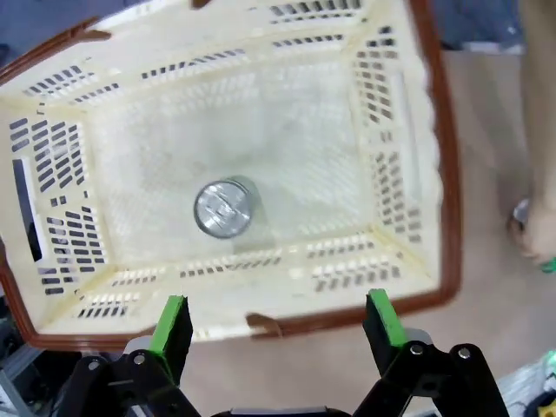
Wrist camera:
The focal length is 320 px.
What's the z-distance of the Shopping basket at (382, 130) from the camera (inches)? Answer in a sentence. From the look of it, the Shopping basket at (382, 130) is 11.4 inches from the camera.
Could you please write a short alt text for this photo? A view from above a robot gripper shows a cream basket with a brown rim and a round metallic object inside it.
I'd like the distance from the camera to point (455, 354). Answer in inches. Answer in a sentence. The distance between the lens and point (455, 354) is 3.4 inches.
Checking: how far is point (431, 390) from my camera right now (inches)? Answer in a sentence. The depth of point (431, 390) is 3.4 inches.
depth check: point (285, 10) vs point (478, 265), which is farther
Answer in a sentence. Ranking point (285, 10) and point (478, 265) by depth, the farther comes out as point (478, 265).
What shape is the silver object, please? Round, like a short cylinder
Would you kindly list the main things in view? Basket, silver round object, gripper fingers, part of a person
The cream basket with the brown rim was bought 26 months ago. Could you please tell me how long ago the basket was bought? The basket was bought 26 months ago.
